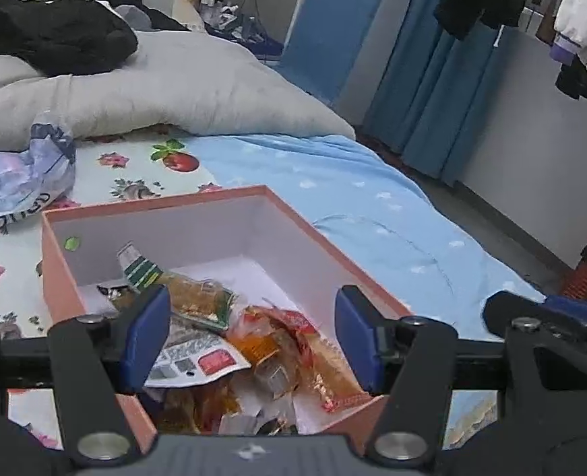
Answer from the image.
- Which of these two is further from the camera: the spot at (38,224), the spot at (470,209)?
= spot at (470,209)
- I wonder if the spot at (73,341) is further away from the camera than the spot at (284,282). Yes or no?
= No
- The spot at (513,264) or the spot at (478,326): which one is farther away from the camera?
= spot at (513,264)
- how far away is the spot at (38,224) from the spot at (478,326)
Answer in cm. Digits only.
= 66.9
- From the camera, how far is the spot at (299,67)? Answer in cm. Digits only.
= 203.3
- Please determine how far apart the spot at (299,67) and the spot at (73,341) are. Answer in cm. Digits only.
= 207.7
- How far apart are the spot at (513,264) and the spot at (470,209) in real space, point to point? Answer in cm. Digits only.
= 42.2
